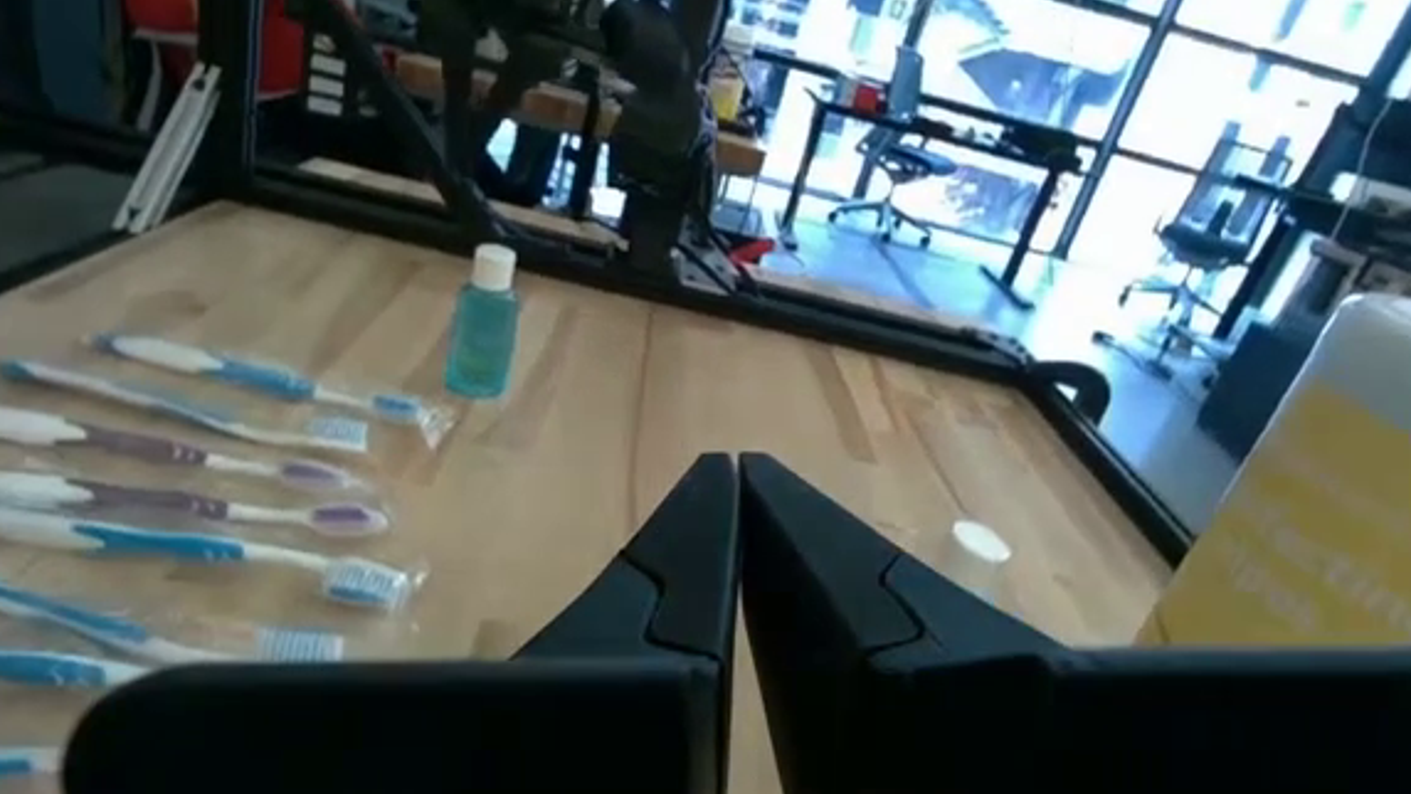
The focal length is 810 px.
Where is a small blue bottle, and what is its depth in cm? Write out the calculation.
Position in the image: (484, 331)
Edge pixels: (474, 398), (496, 244)
Size in pixels = √((496 - 474)² + (398 - 244)²) = 156 px
Real size ≈ 9.4 cm
Distance from the camera = focal length · real size / size in pixels = 810 · 9.4 / 156 = 48.8 cm
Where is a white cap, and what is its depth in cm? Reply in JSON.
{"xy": [494, 257], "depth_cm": 45.8}
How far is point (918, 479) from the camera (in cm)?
53.3
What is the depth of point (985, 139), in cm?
435.1
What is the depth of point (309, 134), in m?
1.68
